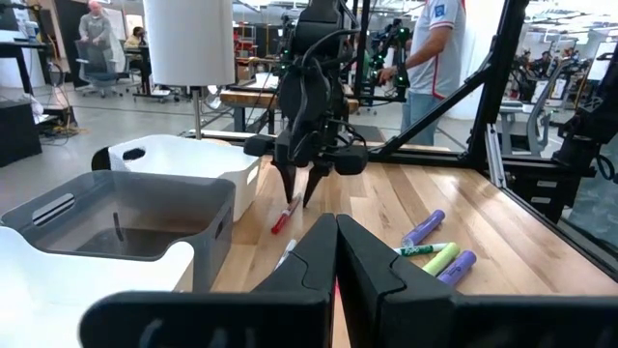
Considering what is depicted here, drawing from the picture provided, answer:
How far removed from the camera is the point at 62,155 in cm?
293.2

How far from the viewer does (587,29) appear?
3.53 meters

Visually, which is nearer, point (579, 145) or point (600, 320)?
point (600, 320)

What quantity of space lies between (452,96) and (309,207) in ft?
1.42

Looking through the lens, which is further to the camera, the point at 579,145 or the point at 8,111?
the point at 8,111

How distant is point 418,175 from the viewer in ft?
2.29

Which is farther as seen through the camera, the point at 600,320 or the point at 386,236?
the point at 386,236

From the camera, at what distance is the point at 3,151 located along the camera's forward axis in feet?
8.63

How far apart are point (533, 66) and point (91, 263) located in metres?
4.63

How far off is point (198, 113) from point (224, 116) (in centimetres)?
322.0

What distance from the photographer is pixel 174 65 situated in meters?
0.56

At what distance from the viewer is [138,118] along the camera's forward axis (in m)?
4.24

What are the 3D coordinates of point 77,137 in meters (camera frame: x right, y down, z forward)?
(-2.600, -0.436, 3.442)

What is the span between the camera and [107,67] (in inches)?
173.69

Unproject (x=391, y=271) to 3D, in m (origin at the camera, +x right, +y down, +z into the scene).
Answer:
(0.017, 0.020, 0.066)

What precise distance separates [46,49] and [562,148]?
481.5cm

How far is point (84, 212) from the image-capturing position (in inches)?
15.18

